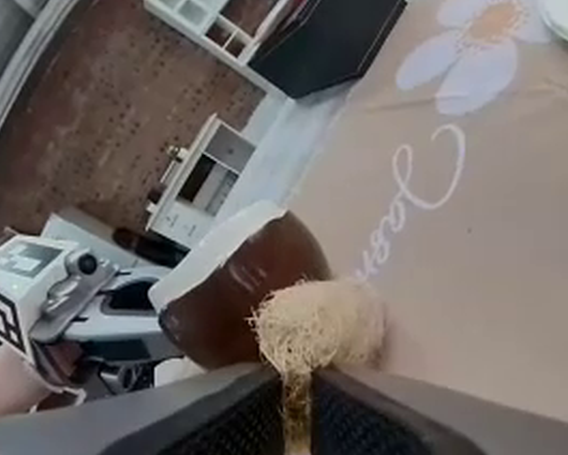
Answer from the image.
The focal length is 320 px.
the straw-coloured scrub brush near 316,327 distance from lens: 0.11 m
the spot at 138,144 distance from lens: 2.99 m
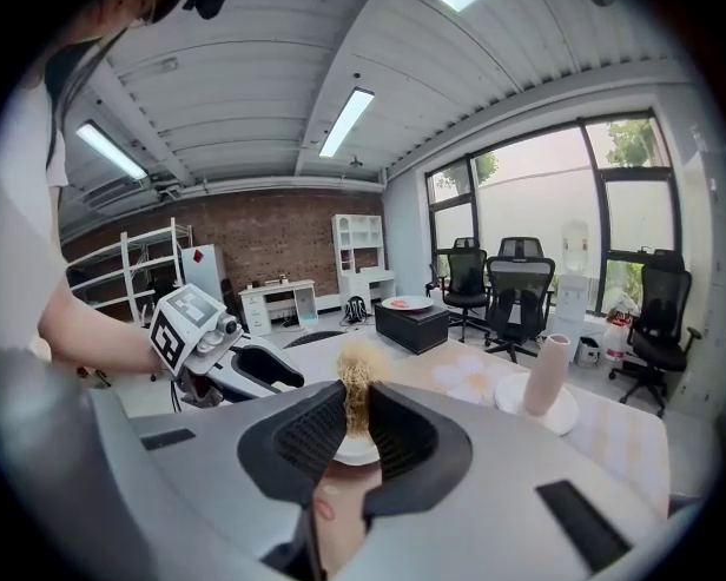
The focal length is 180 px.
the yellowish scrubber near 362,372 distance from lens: 0.10 m
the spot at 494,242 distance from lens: 2.16 m
